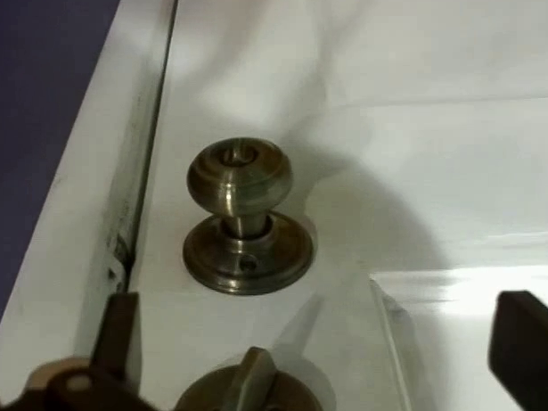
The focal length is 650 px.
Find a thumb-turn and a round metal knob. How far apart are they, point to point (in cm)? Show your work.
Thumb-turn: at (249, 393), depth ≈ 24.6 cm
Round metal knob: at (239, 184), depth ≈ 30.5 cm
Offset across the image ≈ 8.4 cm
Depth offset = 30.5 - 24.6 = 5.9 cm
Distance = sqrt(offset across the image^2 + depth offset^2) = sqrt(8.4^2 + 5.9^2) = 10.3 cm
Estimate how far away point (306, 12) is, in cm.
63.6
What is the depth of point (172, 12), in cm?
65.4
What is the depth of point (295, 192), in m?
0.39
